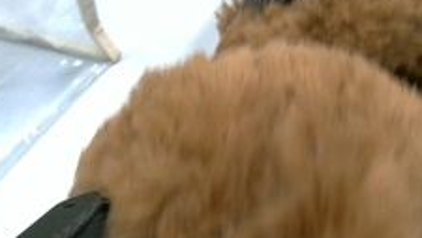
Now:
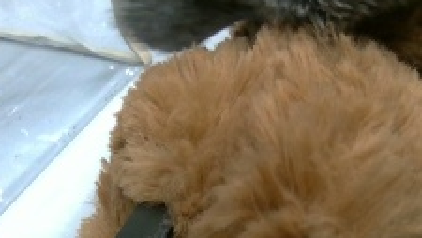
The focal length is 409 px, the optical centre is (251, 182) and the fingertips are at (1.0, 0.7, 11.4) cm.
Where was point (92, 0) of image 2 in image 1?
out of view
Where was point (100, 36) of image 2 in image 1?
[63, 29]
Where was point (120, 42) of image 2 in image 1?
[86, 36]
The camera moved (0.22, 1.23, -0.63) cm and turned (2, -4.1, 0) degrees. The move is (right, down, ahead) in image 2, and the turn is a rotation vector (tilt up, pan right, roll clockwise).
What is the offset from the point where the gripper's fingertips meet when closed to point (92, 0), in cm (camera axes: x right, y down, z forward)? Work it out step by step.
In image 1: out of view, so can't triangulate
Estimated depth ≈ 29.7 cm
Right of the camera = (x - centre x) · depth / focal length = (92 - 251) · 29.7 / 409 = -11.5 cm
Down from the camera = (y - centre y) · depth / focal length = (0 - 182) · 29.7 / 409 = -13.2 cm
Offset = (right, down, depth) - fingertips = (-11.5, -13.2, 29.7) - (1.0, 0.7, 11.4) = (-12.5, -13.9, 18.3) cm
Between the fingers? no
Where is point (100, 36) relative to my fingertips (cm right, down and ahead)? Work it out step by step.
In image 1: (63, 29)
Lens distortion: small
Without the rotation = (63, 29) rotated by (-2, 4.1, 0) degrees = (99, 49)
Disparity in y = 49 - 36 = 13 px
Pixels from centre = 49 - 182 = -133 px
Depth = (focal length · move down - pixels from centre · move ahead) / disparity = (409 · 1.23 - (-133) · (-0.63)) / 13 = (503.07 - 83.79) / 13 = 419.28 / 13 = 32.3 cm
Right of the camera ≈ -12.0 cm
Down from the camera ≈ -11.6 cm
Offset = (right, down, depth) - fingertips = (-12.0, -11.6, 32.3) - (1.0, 0.7, 11.4) = (-13.0, -12.3, 20.9) cm
Between the fingers? no
